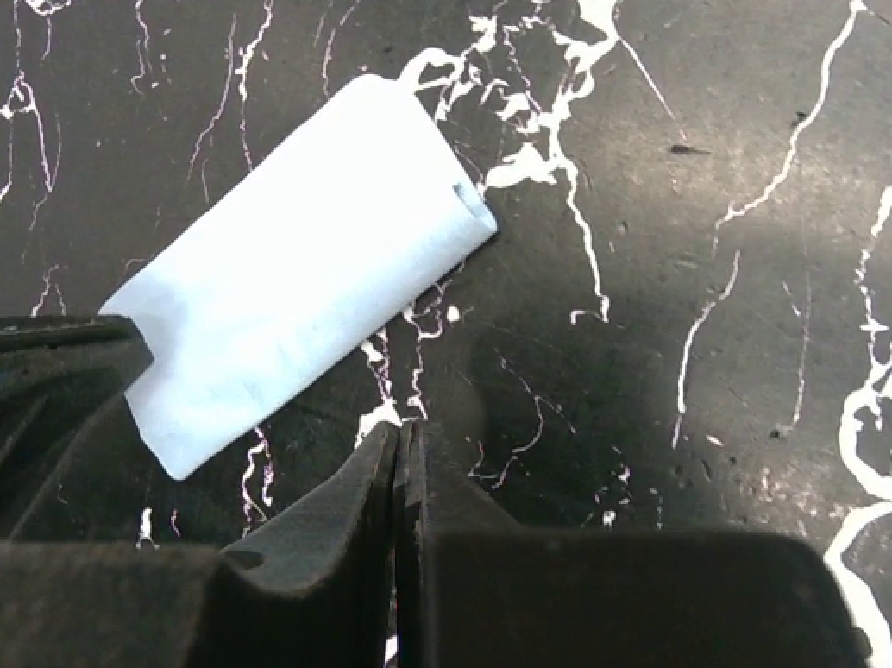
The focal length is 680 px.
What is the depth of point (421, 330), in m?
0.201
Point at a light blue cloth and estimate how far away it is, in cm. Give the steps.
Position in the image: (361, 211)
Endpoints: (221, 199), (347, 353)
Size in pixels = √((347 − 221)² + (353 − 199)²) = 199 px
True size ≈ 6.2 cm
Depth = focal length × true size / size in pixels = 680 × 6.2 / 199 = 21.2 cm
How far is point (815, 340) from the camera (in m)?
0.170
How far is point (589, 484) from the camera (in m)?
0.192
